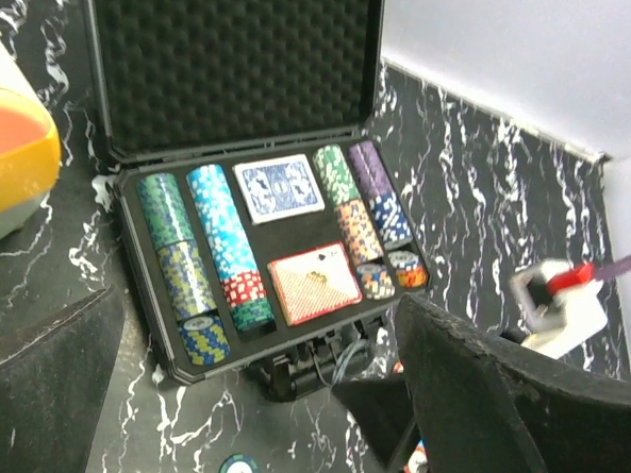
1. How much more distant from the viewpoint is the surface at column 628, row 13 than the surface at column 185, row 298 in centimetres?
28.6
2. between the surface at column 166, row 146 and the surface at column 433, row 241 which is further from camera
surface at column 433, row 241
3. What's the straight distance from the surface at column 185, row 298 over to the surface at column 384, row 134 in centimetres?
41.1
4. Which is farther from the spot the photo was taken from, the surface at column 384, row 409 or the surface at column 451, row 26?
surface at column 451, row 26
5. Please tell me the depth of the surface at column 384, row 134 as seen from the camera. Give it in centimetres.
68.4
